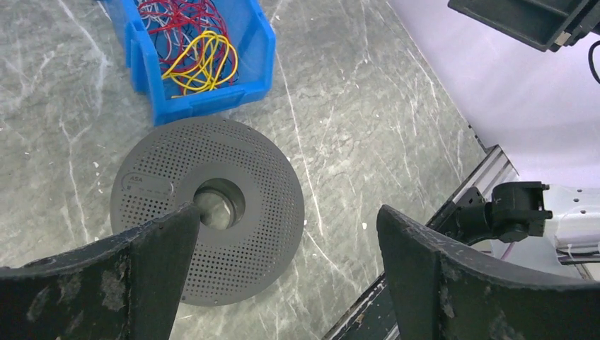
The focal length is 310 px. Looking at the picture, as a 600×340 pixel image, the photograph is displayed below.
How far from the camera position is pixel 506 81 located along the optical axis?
2.219ft

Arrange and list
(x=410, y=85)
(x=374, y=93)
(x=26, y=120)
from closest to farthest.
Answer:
(x=26, y=120) → (x=374, y=93) → (x=410, y=85)

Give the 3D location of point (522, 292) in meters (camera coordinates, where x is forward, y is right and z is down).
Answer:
(0.052, 0.038, 0.021)

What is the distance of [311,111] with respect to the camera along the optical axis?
504mm

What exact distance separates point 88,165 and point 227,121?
0.158m

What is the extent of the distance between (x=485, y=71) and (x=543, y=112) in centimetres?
15.1

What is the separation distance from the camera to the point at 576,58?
1.890ft

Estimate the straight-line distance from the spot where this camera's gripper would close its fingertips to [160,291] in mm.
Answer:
65

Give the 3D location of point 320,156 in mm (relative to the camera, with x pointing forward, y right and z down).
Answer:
(484, 34, -25)

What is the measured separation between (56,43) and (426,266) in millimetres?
454

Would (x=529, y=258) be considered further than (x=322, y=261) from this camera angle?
Yes

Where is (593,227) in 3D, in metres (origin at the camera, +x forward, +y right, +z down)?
(0.426, 0.416, 0.079)

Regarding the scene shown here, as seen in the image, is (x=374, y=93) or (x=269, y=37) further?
(x=374, y=93)

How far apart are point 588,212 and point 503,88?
1.194 ft

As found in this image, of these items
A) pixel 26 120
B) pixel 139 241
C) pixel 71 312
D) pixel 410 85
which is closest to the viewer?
pixel 71 312

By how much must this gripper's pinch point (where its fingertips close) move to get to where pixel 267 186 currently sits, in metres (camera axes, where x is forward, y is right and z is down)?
(0.200, -0.030, -0.001)

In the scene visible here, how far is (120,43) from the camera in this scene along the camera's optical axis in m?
0.389

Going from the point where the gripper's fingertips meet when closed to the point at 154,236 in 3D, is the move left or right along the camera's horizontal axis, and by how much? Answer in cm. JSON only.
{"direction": "left", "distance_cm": 4.3}

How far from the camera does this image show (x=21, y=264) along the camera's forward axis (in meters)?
0.281

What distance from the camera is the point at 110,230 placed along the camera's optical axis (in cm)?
32.2

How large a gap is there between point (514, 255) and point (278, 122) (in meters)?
0.574

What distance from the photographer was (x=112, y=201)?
0.273m

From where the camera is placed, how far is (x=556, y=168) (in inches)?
27.04

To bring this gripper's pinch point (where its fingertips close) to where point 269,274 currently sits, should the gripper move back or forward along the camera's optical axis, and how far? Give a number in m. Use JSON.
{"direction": "forward", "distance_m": 0.170}

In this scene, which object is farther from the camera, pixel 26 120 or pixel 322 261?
pixel 322 261

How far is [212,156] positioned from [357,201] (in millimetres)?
254

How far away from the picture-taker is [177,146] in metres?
0.315
